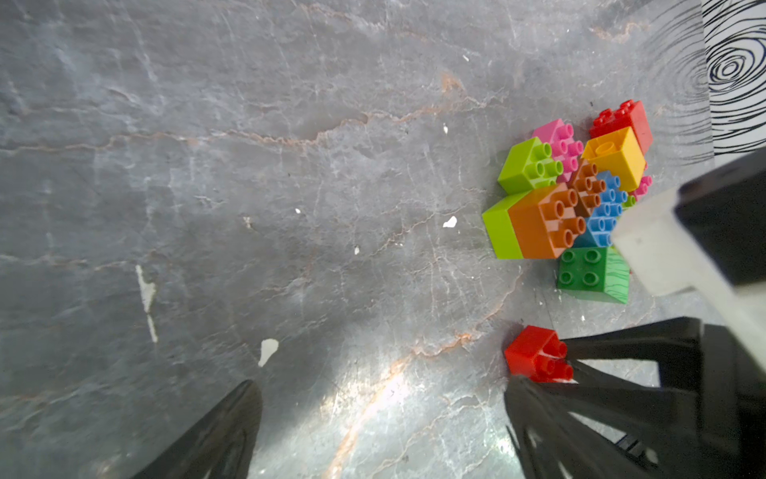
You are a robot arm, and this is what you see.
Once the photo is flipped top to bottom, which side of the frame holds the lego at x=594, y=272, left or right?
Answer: right
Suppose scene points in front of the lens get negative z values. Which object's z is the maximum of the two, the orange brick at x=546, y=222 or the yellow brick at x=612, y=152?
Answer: the orange brick
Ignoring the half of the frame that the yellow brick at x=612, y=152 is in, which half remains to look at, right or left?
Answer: left
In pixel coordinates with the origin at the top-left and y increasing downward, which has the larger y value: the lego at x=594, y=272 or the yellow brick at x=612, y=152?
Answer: the lego
